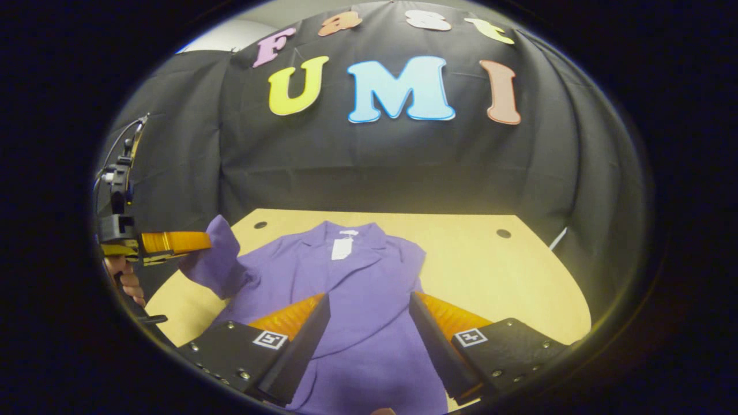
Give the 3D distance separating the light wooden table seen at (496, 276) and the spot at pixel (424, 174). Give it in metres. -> 0.409 m
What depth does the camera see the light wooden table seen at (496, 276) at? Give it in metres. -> 0.316 m
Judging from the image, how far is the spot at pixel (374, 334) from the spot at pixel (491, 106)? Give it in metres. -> 0.748 m
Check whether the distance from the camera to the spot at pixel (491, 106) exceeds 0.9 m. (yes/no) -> no
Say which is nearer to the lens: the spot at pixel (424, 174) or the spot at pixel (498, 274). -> the spot at pixel (498, 274)
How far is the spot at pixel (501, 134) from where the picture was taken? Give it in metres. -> 0.453 m
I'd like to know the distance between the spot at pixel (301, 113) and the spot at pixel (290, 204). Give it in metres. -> 0.435 m
